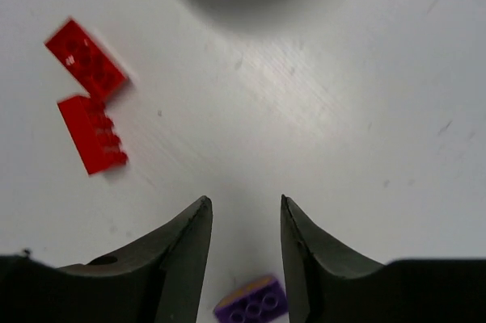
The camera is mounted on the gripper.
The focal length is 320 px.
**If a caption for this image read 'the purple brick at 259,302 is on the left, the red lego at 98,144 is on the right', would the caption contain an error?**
yes

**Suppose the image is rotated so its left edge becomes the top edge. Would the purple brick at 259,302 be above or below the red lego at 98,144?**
below

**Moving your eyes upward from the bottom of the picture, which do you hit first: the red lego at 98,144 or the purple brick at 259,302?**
the purple brick

